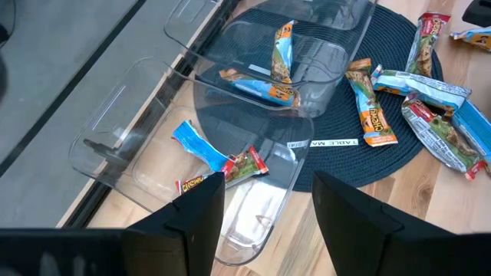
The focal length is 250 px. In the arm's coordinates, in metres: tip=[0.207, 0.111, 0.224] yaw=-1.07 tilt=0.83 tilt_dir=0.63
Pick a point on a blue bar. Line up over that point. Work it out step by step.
Blue bar: pixel (195, 143)
Going straight down, the gripper lands at: (281, 238)
Gap right in the image ≈ -0.114 m
Gap up in the image ≈ 0.124 m
Image right, in the arm's axes = (cos(yaw), sin(yaw)) = (cos(-1.07), sin(-1.07)) = (0.480, -0.877)
Image up, in the arm's axes = (-sin(yaw), cos(yaw)) = (0.877, 0.480)
Move = gap right * image right + gap up * image up = -0.114 * (0.480, -0.877) + 0.124 * (0.877, 0.480) = (0.054, 0.159) m
Goal = tip + move = (0.207, 0.111) + (0.054, 0.159) = (0.261, 0.270) m
Distance to move = sqrt(0.054^2 + 0.159^2) = 0.168 m
Lined up already (within 0.02 m)? 0.168 >= 0.02, so no
